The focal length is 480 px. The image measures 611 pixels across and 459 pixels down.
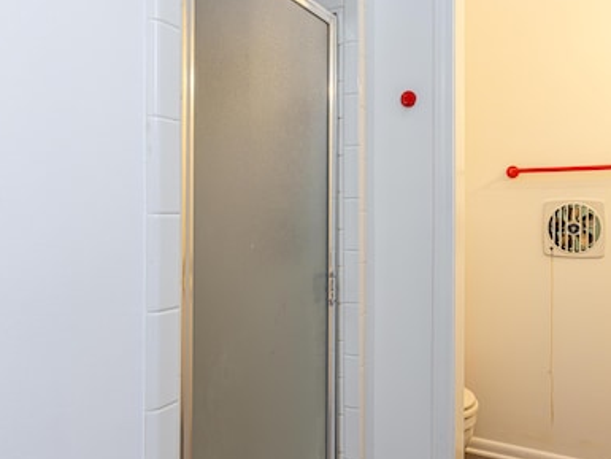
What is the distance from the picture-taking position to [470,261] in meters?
2.28

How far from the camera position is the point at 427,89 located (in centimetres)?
122

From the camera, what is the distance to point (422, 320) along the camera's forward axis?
1243 millimetres

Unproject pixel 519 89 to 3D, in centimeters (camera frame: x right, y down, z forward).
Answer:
(102, -66, 212)

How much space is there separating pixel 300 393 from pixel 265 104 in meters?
0.70

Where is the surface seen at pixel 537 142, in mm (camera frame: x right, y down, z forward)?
(1076, -406, 2072)

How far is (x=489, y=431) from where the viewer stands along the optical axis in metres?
2.25

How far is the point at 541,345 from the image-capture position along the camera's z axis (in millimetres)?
2069

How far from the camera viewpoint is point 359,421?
1.28m

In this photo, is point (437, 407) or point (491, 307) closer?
point (437, 407)

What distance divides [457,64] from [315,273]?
2.19ft

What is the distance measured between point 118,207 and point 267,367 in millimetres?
546

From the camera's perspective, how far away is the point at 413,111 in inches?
49.3

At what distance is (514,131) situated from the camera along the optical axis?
213 centimetres

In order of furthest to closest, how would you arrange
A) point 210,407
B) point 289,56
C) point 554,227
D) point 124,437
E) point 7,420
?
1. point 554,227
2. point 289,56
3. point 210,407
4. point 124,437
5. point 7,420

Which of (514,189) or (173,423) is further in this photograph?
(514,189)

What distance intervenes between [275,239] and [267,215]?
62 mm

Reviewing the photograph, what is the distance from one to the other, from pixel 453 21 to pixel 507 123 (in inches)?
44.2

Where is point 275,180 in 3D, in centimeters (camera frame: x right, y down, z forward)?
(-6, -11, 111)

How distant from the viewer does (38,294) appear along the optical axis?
2.07 feet

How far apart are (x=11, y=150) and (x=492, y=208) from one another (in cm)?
202

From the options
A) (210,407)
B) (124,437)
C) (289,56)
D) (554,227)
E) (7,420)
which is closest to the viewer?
(7,420)

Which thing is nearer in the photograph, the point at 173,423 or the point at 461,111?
the point at 173,423
